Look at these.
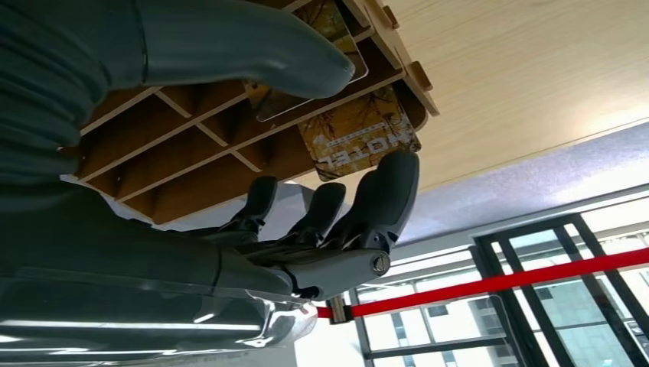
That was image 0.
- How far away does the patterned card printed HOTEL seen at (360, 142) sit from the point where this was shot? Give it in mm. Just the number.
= 208
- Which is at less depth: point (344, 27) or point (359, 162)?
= point (344, 27)
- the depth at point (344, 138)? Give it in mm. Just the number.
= 212
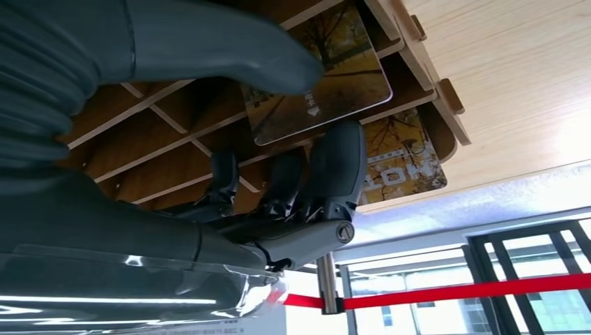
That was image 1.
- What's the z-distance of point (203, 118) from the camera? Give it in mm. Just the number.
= 168
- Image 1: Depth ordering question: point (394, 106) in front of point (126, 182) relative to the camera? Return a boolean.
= True
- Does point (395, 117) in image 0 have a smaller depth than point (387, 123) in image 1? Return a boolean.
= False
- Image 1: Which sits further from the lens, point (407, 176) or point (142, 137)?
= point (142, 137)
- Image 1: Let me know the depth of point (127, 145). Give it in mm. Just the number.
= 202
